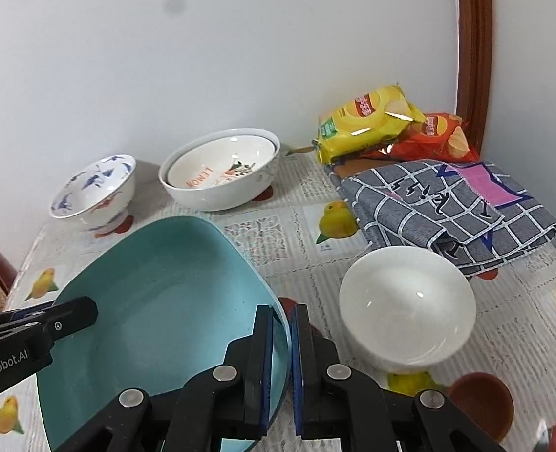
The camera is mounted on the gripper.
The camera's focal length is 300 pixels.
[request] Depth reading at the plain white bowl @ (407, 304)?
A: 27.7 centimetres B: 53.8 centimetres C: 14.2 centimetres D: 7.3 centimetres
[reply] A
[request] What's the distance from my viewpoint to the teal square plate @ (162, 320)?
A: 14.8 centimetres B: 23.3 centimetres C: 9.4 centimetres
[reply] A
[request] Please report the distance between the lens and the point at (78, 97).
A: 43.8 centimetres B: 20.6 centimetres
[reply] A
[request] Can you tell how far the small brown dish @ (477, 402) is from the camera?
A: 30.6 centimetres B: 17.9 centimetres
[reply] B
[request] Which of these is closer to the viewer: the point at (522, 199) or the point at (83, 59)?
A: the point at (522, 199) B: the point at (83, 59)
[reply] A
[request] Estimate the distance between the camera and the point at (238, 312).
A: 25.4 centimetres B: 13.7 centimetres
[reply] B
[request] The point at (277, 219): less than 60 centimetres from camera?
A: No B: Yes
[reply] B
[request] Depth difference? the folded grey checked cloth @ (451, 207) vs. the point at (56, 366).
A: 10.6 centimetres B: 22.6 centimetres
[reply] B
